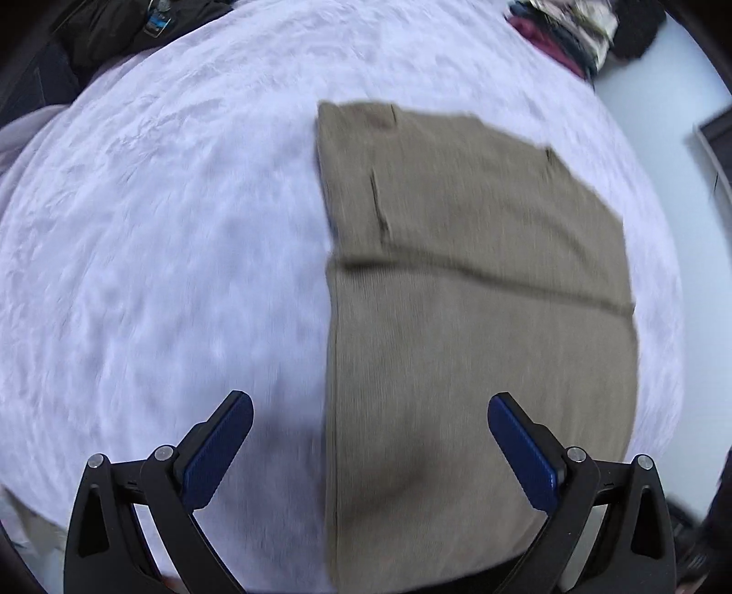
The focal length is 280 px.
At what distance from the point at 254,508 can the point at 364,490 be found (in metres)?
0.078

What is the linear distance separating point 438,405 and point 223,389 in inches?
5.68

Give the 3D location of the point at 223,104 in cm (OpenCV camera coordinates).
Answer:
(-14.6, -21.0, 19.9)

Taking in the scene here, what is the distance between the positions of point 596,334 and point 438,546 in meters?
0.270

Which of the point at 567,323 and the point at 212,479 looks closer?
the point at 212,479

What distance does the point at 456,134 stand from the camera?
0.252 metres

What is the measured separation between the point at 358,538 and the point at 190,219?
268mm

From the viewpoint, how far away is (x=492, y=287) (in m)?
0.217

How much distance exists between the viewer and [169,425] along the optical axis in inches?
5.74

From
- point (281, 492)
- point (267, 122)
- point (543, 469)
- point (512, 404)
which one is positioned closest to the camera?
point (543, 469)

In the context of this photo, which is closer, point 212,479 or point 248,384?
point 212,479

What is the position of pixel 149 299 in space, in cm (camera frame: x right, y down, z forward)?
(-15.8, -1.0, 15.9)

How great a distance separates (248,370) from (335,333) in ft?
0.205

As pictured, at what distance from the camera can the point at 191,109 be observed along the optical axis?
0.190 meters

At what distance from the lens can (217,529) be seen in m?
0.137

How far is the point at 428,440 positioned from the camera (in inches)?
6.93

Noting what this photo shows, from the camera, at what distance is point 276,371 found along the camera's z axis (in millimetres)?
172

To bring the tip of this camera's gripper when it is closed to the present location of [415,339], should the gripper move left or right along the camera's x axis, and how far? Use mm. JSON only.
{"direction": "right", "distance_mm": 32}

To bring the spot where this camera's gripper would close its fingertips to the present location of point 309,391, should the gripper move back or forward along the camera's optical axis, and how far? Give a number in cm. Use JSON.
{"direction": "forward", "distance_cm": 4.3}

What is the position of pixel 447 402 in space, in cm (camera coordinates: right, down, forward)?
(5.5, 6.3, 18.5)

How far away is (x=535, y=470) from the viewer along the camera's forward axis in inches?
2.55

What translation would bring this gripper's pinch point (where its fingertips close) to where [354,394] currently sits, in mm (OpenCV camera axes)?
(-9, 18, 45)

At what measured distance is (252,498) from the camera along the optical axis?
0.490ft

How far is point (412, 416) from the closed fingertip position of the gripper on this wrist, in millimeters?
64

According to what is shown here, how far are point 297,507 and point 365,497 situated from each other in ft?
0.157

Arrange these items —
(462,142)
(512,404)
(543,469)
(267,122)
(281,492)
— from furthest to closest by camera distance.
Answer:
(462,142)
(267,122)
(281,492)
(512,404)
(543,469)

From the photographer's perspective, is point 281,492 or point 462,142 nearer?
point 281,492
